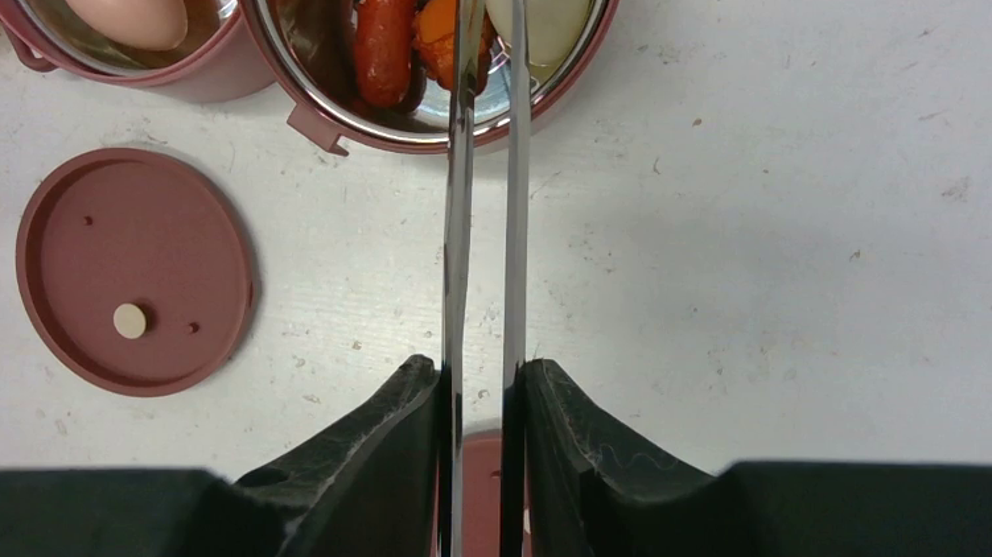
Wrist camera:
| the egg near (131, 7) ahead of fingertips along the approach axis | 8 inches |
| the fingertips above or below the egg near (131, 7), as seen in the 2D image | below |
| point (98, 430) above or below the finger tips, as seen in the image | below |
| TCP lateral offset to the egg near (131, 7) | 7 inches to the left |
